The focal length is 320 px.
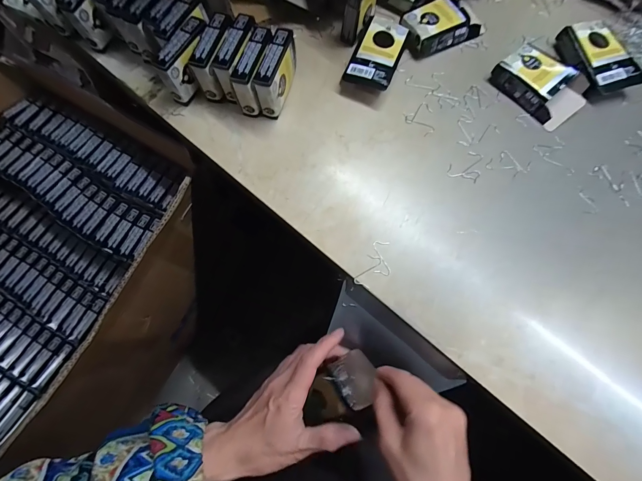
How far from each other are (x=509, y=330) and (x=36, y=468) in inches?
17.27

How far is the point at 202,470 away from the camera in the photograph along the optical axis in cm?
27.2

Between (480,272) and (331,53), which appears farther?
(331,53)

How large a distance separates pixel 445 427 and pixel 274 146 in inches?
12.27

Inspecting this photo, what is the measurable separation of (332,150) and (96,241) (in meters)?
0.353

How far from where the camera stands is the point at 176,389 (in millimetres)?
935

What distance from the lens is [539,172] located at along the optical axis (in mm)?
354

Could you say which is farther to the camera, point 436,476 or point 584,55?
point 584,55

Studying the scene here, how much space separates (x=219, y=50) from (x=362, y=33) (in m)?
0.175

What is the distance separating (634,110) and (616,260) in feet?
0.636

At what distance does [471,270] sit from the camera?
32.1 cm

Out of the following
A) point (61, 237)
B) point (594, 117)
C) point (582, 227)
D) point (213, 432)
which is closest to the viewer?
point (213, 432)

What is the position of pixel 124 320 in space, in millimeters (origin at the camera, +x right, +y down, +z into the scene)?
(-247, 101, 397)

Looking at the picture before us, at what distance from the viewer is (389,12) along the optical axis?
16.42 inches

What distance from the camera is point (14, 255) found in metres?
0.501

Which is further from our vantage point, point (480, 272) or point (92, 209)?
point (92, 209)

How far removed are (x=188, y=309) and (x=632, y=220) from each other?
67.2cm

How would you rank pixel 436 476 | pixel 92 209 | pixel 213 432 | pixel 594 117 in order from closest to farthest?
pixel 436 476
pixel 213 432
pixel 594 117
pixel 92 209

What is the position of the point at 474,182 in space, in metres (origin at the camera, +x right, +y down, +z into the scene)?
(0.169, -0.064, 0.348)

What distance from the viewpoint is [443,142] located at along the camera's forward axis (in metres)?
0.362

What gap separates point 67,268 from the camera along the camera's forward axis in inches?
19.37

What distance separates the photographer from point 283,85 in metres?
0.348

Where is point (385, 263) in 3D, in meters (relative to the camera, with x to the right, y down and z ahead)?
(0.065, 0.023, 0.322)
